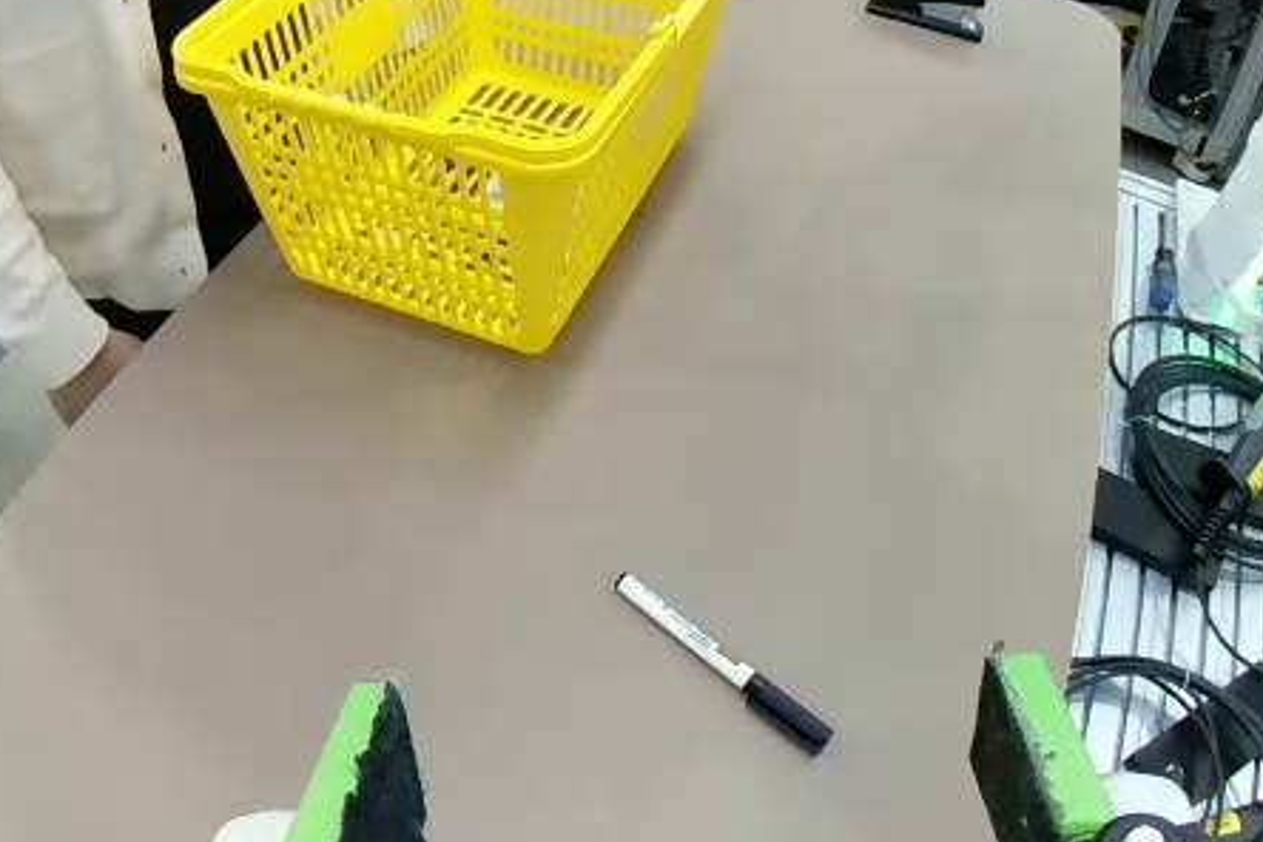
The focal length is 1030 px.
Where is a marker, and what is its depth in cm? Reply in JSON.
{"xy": [792, 721], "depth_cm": 48.4}
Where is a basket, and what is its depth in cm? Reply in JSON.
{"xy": [470, 95], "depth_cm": 80.7}
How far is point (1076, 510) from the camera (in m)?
0.591
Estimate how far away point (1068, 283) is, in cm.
72.6
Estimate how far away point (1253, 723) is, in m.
0.614
